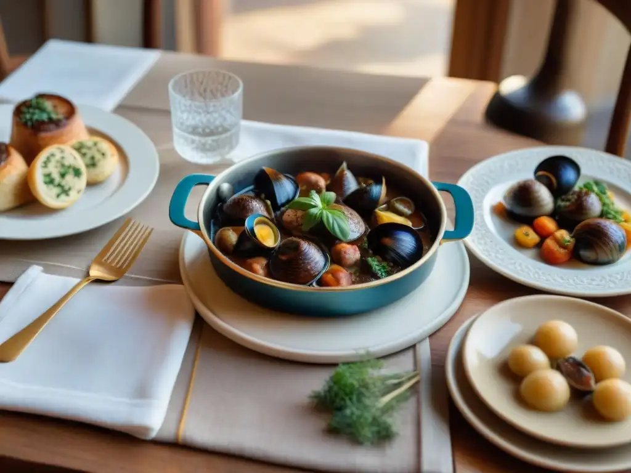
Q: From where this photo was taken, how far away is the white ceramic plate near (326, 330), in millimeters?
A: The camera is 920 mm from the white ceramic plate near (326, 330).
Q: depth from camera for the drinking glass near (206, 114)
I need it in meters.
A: 1.184 m from the camera.
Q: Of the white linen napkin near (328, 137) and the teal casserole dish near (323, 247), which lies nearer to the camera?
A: The teal casserole dish sits closer.
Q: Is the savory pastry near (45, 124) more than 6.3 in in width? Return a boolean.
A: false
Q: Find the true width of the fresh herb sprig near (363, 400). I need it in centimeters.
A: Around 8.7 cm, I'd say.
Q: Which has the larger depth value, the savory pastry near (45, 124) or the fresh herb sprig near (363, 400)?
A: The savory pastry sits farther back.
